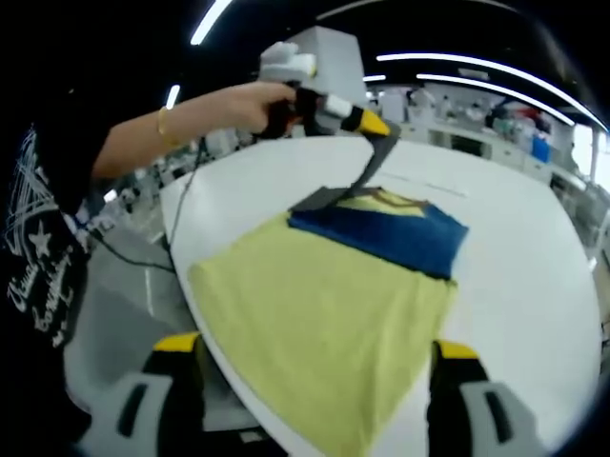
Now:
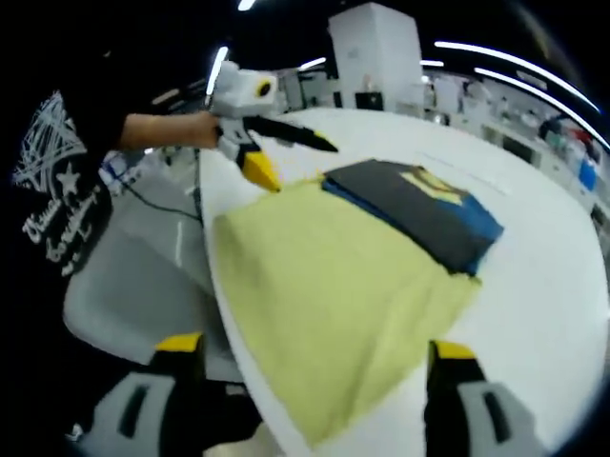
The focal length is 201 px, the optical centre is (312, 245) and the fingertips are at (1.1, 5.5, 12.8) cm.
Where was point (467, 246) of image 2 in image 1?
[437, 252]
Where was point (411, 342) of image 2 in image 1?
[407, 351]
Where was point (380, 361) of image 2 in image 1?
[384, 374]
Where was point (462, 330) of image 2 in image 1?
[451, 330]
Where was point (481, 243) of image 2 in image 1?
[450, 247]
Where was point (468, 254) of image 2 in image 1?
[440, 260]
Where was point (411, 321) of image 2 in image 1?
[402, 333]
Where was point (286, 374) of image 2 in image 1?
[298, 407]
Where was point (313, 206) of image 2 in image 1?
[283, 242]
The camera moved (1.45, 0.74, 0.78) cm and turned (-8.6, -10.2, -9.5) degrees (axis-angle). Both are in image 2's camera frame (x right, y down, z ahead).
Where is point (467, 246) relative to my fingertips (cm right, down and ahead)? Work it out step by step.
Same point in image 1: (437, 252)
Lens distortion: too large to triangulate
Depth by eye ~ 20.7 cm
Right of the camera ~ 20.3 cm
Down from the camera ~ 0.1 cm
From the fingertips = (right, down, depth) - fingertips = (20.3, 0.1, 20.7) - (1.1, 5.5, 12.8) = (19.2, -5.4, 7.9) cm
Would the fingertips close on that exact spot? no
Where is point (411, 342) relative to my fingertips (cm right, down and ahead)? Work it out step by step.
Same point in image 1: (407, 351)
Lens distortion: too large to triangulate
Depth by eye ~ 15.1 cm
Right of the camera ~ 8.9 cm
Down from the camera ~ 8.8 cm
From the fingertips = (right, down, depth) - fingertips = (8.9, 8.8, 15.1) - (1.1, 5.5, 12.8) = (7.8, 3.3, 2.3) cm
Would the fingertips close on that exact spot? no
